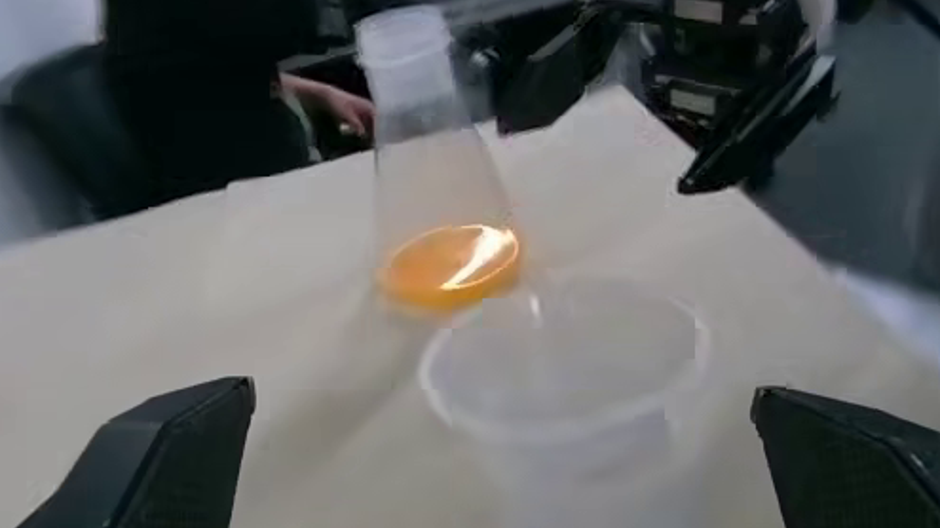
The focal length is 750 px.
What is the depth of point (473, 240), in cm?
47.2
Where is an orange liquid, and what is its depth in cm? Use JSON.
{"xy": [447, 261], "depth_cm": 47.4}
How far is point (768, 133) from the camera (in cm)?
27.8
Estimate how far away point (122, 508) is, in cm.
6.4
